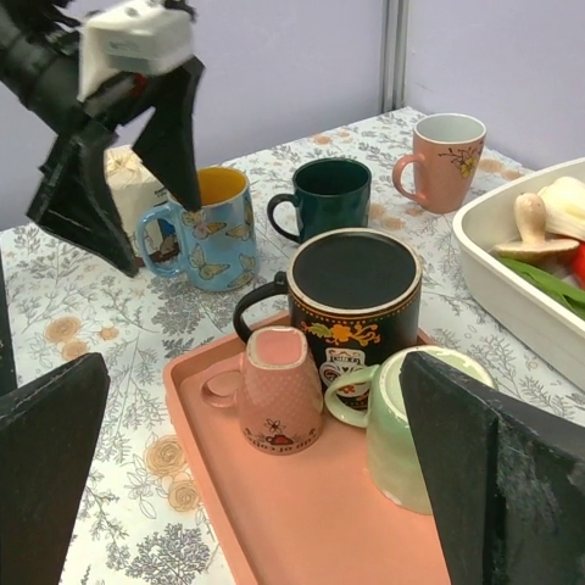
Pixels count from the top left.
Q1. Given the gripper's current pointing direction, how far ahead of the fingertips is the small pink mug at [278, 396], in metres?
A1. It's 0.105m.

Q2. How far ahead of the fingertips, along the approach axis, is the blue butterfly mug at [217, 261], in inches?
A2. Approximately 12.2in.

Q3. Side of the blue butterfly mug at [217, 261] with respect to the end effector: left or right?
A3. Pretty sure it's left.

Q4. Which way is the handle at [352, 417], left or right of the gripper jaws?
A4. Right, I think.

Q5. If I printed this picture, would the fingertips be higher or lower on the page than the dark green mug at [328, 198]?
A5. The fingertips are lower in the picture.

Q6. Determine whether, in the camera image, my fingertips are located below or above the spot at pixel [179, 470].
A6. In the camera image, the fingertips are above the spot at pixel [179, 470].

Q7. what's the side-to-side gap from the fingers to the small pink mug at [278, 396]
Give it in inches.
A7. Close to 0.7in right.

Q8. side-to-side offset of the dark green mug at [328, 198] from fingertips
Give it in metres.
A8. 0.078m right, roughly.

